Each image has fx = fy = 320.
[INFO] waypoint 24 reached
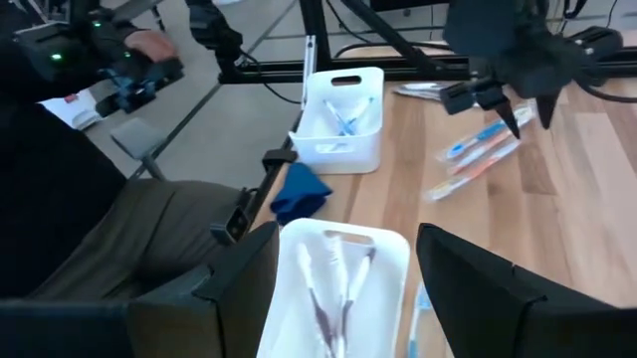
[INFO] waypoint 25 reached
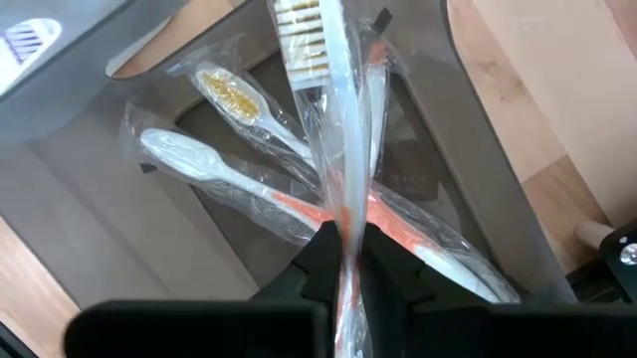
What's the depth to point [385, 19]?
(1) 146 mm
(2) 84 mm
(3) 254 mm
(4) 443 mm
(1)
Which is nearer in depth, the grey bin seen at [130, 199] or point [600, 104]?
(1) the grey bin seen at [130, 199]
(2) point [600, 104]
(2)
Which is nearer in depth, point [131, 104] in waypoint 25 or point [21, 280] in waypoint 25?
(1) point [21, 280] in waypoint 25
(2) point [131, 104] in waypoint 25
(2)
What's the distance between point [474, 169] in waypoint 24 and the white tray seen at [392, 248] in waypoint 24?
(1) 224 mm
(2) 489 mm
(1)
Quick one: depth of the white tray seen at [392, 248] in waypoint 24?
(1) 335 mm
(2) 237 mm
(1)
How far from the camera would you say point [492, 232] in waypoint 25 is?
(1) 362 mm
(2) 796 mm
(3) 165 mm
(3)
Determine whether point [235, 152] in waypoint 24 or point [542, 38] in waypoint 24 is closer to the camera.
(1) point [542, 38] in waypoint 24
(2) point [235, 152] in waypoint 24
(1)
